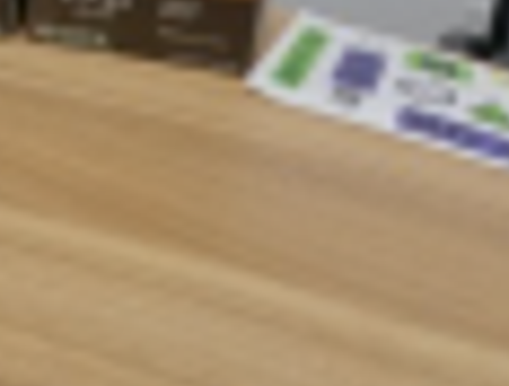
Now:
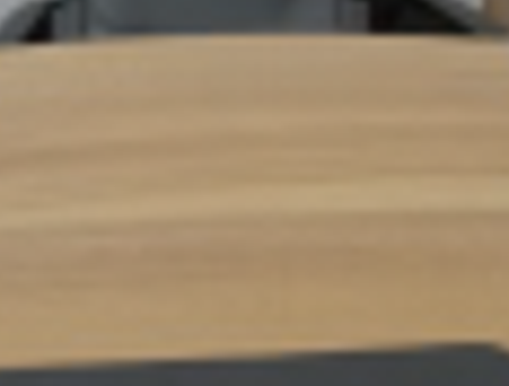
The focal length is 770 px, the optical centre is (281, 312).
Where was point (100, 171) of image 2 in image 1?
out of view
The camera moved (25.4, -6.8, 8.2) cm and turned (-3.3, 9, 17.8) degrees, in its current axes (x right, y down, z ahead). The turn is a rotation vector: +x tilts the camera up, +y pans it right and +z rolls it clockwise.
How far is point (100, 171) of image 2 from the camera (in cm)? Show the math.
Match in image 1: out of view, so can't triangulate
Depth: about 37.1 cm
